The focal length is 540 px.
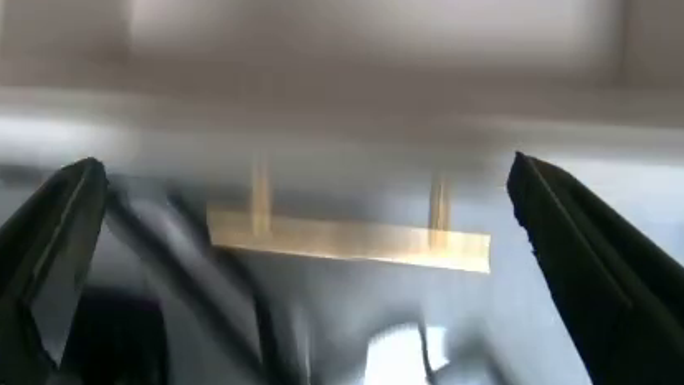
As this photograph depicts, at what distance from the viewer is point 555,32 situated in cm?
36.7

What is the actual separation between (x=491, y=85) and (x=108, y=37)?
0.251 metres

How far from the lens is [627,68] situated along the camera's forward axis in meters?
0.361

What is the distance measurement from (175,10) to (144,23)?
24 millimetres

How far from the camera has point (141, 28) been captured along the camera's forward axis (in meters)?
0.362

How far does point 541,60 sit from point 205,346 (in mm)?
395

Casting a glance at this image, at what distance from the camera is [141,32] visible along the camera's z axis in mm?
362

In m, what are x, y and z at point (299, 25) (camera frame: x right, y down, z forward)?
(-0.029, -0.114, 0.365)

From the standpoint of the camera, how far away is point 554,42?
1.203 feet

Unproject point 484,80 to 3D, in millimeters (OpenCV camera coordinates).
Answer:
(92, -74, 366)

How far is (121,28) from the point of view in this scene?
348 mm

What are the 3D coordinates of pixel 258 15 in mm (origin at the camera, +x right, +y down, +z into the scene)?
(-58, -121, 364)

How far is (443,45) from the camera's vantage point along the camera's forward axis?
0.366m

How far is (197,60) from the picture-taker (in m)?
0.364

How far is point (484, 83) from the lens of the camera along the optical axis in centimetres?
36.6

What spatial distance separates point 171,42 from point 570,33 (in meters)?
0.265

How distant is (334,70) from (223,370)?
1.096 ft

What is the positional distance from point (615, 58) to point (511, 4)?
74 millimetres
